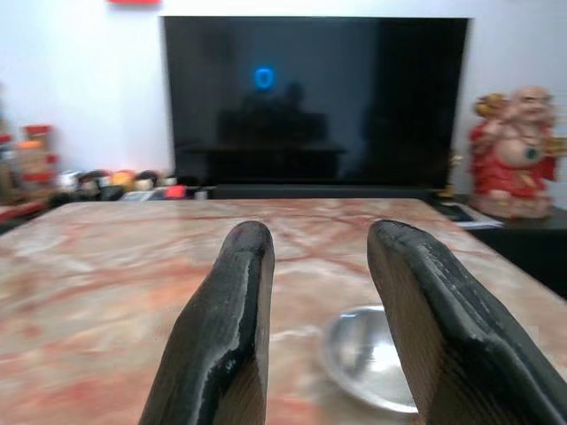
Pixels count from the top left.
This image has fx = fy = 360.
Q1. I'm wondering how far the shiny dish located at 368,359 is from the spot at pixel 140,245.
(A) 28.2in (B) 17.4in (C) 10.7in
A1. (B)

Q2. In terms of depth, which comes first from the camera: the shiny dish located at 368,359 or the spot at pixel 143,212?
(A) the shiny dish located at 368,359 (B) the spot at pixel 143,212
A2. (A)

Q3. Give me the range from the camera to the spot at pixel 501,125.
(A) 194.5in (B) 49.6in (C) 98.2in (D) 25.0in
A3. (B)

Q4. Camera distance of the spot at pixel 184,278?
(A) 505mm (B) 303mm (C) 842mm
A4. (A)

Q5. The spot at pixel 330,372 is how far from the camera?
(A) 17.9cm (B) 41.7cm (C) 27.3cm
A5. (C)

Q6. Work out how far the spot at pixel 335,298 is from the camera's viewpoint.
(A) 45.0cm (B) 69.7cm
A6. (A)

